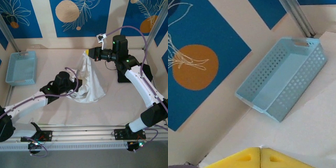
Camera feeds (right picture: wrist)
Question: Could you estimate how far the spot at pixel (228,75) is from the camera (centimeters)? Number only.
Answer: 76.9

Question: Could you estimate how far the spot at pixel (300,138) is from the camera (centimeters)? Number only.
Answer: 55.3

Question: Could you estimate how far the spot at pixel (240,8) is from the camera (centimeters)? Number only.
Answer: 71.4

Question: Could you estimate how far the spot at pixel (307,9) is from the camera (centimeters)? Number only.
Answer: 75.6

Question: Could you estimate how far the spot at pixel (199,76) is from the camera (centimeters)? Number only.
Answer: 72.3

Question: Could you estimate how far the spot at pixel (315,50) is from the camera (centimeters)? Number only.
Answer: 62.3

